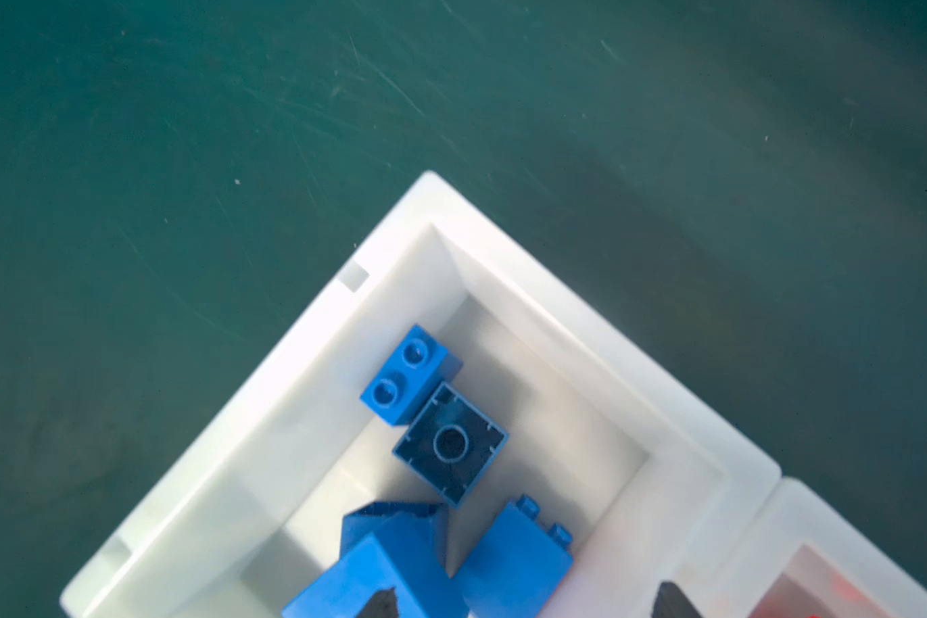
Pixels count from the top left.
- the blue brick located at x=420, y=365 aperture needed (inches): 0.7
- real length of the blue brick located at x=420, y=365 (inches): 1.2
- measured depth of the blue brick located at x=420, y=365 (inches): 6.0
